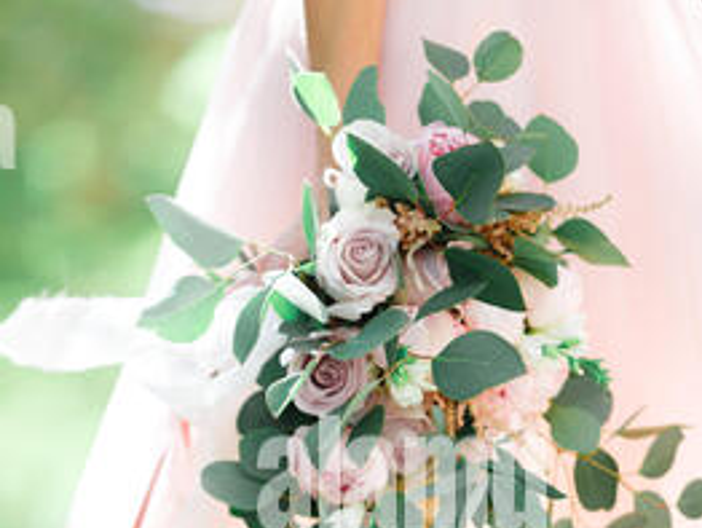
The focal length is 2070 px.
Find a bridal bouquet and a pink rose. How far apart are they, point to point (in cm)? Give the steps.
Bridal bouquet: pixel (422, 371), depth ≈ 118.6 cm
Pink rose: pixel (357, 258), depth ≈ 117.7 cm
Gap in the image plane ≈ 7.3 cm
Depth gap = 118.6 - 117.7 = 0.9 cm
Distance = √(gap in the image plane² + depth gap²) = √(7.3² + 0.9²) = 7.4 cm
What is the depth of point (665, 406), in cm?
147.3
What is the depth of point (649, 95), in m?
1.489
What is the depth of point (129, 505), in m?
1.438
